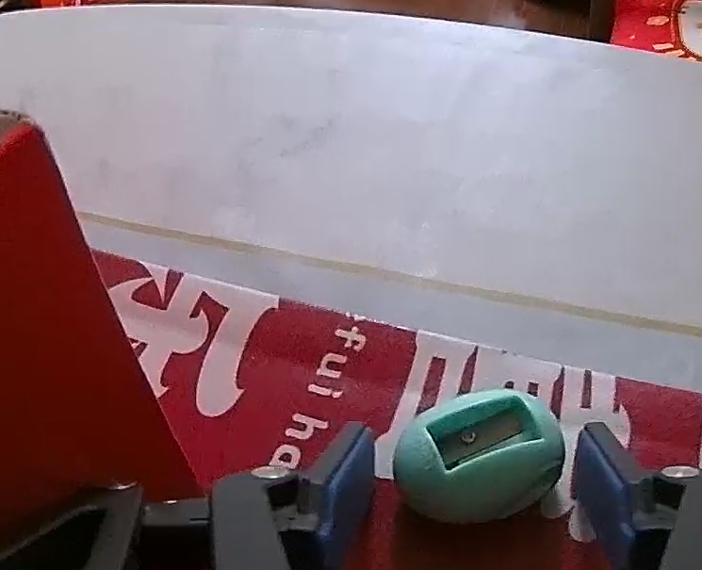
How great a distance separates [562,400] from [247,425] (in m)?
0.08

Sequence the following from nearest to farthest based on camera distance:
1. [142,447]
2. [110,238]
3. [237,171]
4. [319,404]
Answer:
1. [142,447]
2. [319,404]
3. [110,238]
4. [237,171]

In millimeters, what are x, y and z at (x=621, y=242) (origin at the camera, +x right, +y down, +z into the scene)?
(89, -14, 222)

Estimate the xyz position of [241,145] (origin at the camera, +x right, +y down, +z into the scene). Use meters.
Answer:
(-0.045, -0.055, 0.278)

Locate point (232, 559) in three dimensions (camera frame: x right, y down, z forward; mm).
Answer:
(-15, 32, 80)

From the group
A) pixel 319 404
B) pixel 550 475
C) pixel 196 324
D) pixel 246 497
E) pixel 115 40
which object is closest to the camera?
pixel 246 497

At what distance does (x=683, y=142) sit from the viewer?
26.2cm

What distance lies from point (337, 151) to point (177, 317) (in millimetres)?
97

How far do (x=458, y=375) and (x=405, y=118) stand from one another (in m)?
0.13

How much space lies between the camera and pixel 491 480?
144mm

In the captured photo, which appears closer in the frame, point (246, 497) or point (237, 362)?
point (246, 497)

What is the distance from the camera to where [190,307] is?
0.21 metres

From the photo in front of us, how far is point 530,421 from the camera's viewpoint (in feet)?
0.49

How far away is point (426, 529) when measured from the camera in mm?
156

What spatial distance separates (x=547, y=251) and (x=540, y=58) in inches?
5.34

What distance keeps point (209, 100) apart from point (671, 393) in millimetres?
229

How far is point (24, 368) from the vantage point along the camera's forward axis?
9.3 cm

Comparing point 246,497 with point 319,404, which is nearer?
point 246,497

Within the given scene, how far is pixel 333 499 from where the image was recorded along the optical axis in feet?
0.36

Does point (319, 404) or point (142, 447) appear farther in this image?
point (319, 404)

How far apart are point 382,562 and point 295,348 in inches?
2.70

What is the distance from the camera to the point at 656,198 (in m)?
0.24

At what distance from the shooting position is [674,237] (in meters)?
0.22
